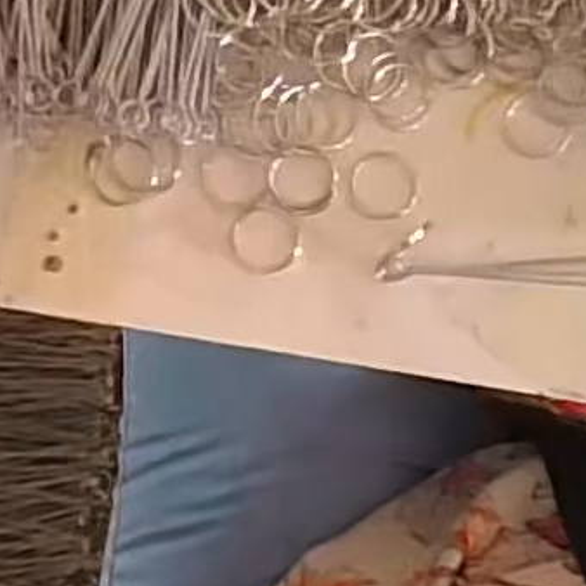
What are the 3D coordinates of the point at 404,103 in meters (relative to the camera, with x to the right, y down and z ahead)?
(0.041, -0.069, 0.378)

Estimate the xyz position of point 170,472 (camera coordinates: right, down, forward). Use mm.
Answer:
(-50, 73, 453)

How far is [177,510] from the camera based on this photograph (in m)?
0.45

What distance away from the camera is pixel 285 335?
0.38 meters

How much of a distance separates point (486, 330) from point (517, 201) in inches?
1.89

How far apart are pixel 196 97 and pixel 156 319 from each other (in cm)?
8.0

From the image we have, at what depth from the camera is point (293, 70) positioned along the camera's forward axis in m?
0.37

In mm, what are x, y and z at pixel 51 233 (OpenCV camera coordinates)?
(-85, -22, 384)

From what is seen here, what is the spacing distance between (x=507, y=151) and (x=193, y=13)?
0.12 metres

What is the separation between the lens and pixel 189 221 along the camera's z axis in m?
0.38

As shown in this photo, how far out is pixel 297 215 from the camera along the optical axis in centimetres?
37.9

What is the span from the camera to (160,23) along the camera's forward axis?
359mm

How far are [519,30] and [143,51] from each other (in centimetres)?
13.3

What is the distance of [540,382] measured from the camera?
37.9 cm

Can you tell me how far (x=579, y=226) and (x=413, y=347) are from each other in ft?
0.25

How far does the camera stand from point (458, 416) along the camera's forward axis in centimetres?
46.1

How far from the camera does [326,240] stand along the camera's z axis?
378 mm

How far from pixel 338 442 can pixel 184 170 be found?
13.7cm
